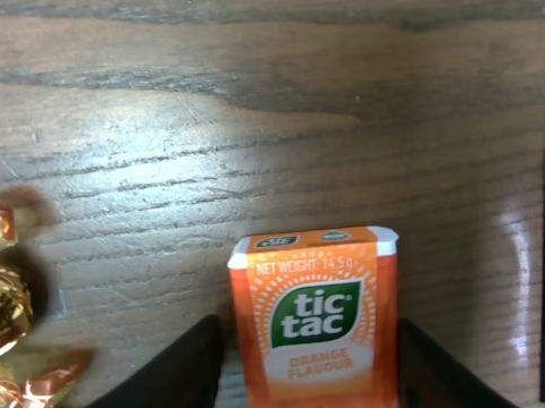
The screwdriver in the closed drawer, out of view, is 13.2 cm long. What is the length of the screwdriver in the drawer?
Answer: 13.2 cm
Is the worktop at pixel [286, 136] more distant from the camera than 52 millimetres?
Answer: Yep
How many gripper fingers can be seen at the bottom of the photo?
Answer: Two fingers
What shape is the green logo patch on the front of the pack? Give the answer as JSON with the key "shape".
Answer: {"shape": "leaf-like, with rounded and pointed corners"}
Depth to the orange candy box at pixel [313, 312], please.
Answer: 80 millimetres
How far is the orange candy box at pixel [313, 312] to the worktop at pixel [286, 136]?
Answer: 42 millimetres
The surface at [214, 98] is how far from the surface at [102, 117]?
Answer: 27 millimetres
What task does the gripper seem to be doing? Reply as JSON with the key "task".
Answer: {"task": "grasping a small box of mints on a wooden surface"}
